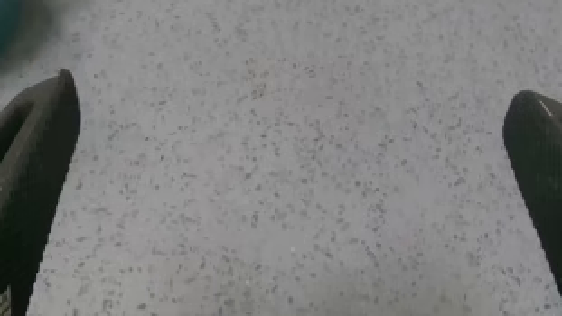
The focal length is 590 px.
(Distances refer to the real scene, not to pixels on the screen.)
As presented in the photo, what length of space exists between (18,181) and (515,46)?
0.374 m

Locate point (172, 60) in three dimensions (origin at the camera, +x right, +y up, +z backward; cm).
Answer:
(-7.1, 6.4, -37.8)

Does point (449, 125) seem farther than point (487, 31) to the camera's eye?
No

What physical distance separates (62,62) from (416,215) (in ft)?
0.792

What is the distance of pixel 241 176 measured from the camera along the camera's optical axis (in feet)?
1.053

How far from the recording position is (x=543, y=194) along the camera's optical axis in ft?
0.366

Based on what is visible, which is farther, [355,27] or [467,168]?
[355,27]

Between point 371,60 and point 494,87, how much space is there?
77 mm

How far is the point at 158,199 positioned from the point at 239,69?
110mm

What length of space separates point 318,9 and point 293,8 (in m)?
0.018

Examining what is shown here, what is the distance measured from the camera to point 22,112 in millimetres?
103

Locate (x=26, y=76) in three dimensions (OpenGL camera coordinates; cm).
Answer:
(-16.4, 5.2, -36.5)

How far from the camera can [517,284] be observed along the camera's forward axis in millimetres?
287

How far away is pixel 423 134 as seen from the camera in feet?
1.133

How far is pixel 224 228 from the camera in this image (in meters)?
0.299

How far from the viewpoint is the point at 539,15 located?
1.375ft

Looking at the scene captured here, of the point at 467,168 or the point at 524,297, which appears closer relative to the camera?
the point at 524,297

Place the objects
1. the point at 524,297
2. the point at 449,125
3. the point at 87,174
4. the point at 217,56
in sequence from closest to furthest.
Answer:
the point at 524,297 → the point at 87,174 → the point at 449,125 → the point at 217,56

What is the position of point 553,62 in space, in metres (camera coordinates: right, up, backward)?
(0.176, 0.063, -0.389)

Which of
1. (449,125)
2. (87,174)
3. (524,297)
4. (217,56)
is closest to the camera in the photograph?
(524,297)

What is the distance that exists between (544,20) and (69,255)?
34.8 centimetres

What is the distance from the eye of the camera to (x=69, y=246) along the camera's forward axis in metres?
0.289

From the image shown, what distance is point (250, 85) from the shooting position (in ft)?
1.199
